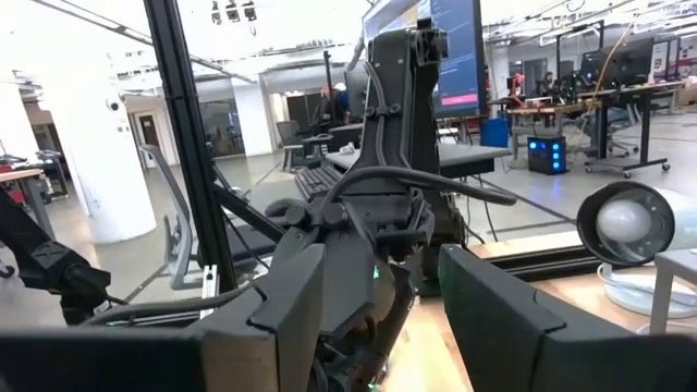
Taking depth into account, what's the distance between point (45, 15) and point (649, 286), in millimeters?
About 4446 millimeters.

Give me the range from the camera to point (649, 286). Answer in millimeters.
About 508 millimeters.

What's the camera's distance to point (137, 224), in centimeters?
About 369.4 centimeters.

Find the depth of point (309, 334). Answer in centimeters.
About 8.5 centimeters.

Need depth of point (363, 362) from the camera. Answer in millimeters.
About 229 millimeters.

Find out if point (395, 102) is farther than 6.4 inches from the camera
Yes.

